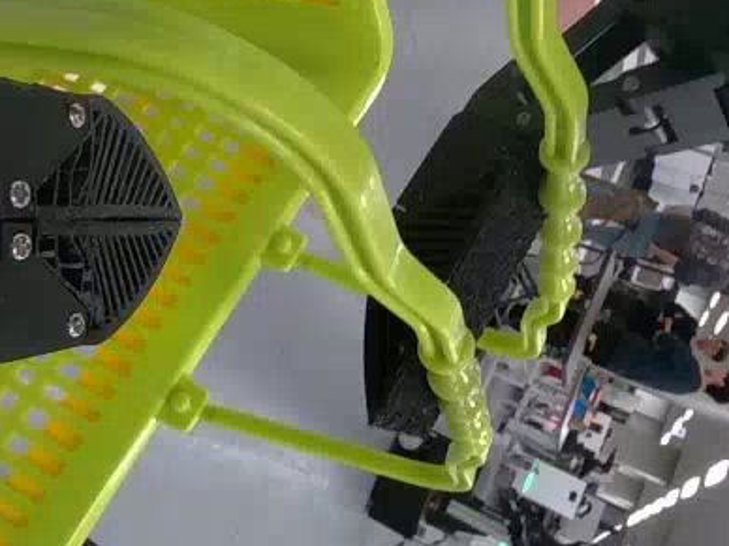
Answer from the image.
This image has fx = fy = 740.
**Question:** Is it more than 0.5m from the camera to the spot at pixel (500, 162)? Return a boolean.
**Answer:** False

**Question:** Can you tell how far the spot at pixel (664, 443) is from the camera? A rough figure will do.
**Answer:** 900cm

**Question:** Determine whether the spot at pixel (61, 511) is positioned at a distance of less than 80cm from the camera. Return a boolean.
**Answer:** True

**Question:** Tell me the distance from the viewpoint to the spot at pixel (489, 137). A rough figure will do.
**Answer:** 23cm

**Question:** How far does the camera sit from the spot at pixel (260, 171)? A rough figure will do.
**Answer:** 38cm

